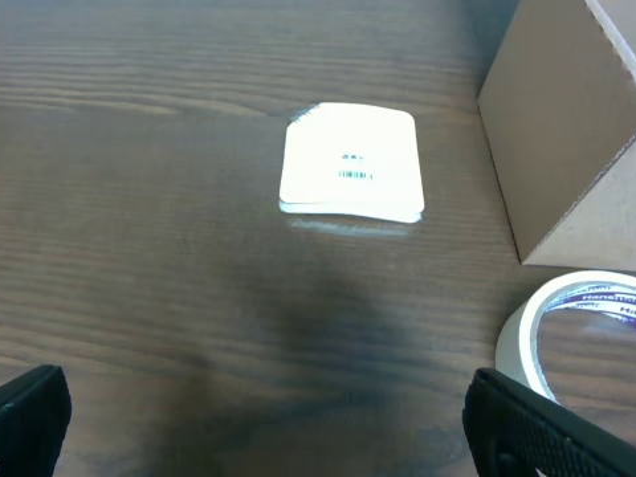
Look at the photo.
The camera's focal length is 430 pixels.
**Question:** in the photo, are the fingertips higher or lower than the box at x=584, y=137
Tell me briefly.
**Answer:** In the photo, the fingertips appear lower than the box at x=584, y=137.

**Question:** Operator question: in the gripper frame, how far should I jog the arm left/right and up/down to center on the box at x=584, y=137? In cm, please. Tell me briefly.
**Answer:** You'd move 13.4 centimetres right and 3.3 centimetres up.

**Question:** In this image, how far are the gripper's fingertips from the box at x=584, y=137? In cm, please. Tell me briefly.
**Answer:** Roughly 17.4 centimetres.

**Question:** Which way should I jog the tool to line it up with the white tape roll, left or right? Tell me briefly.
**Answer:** The white tape roll? right.

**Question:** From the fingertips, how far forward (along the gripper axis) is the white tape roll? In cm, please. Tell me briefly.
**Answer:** Looks like 9.1 centimetres.

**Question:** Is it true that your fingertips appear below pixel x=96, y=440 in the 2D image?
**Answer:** No.

